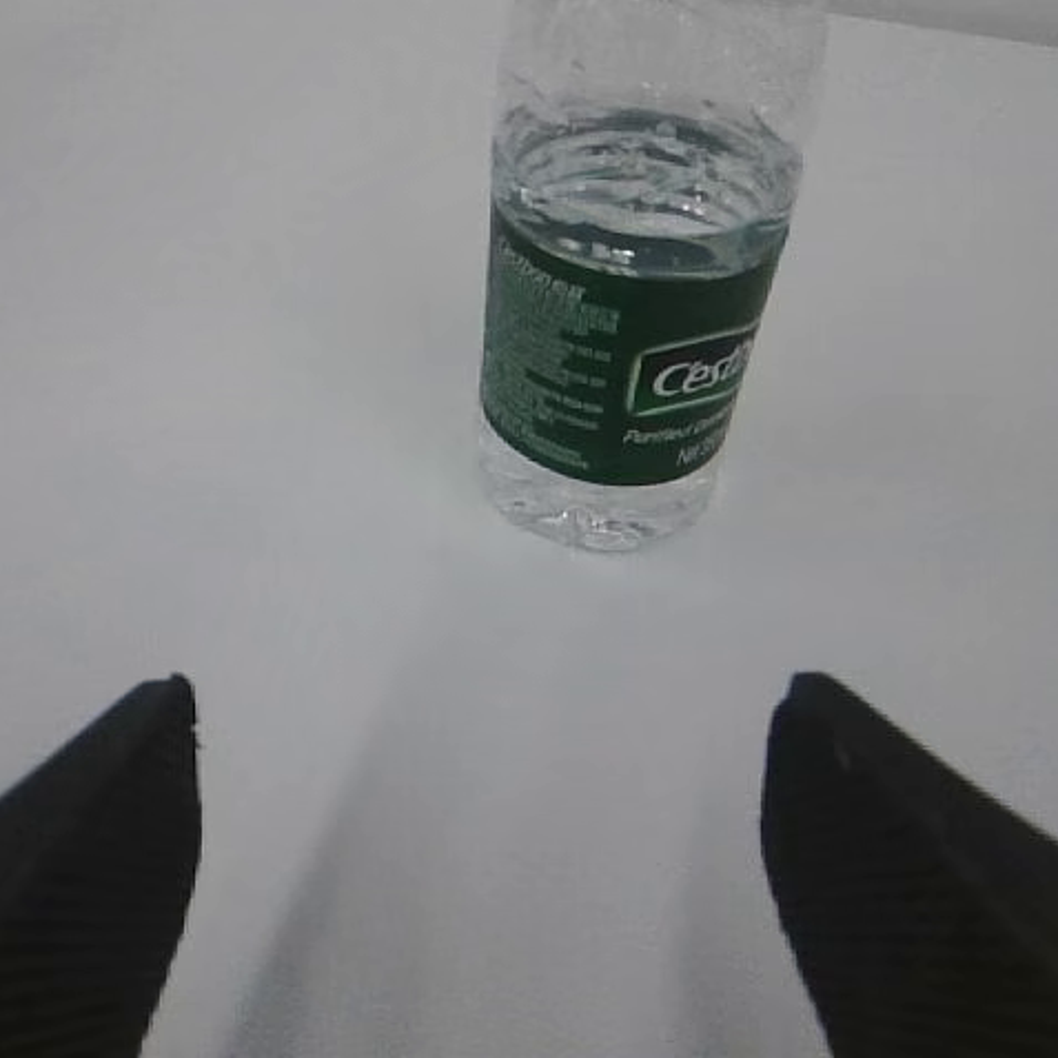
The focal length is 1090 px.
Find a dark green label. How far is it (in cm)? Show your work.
Location: (615, 371)
Opposite edges: (486, 337), (741, 375)
Size in the image = √((741 − 486)² + (375 − 337)²) = 258 px
Physical size ≈ 5.4 cm
Depth = focal length × physical size / size in the image = 1090 × 5.4 / 258 = 22.8 cm
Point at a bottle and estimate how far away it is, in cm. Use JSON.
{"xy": [653, 114], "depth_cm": 19.3}
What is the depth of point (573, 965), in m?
0.189
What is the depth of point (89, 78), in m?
0.418
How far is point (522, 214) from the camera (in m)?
0.207
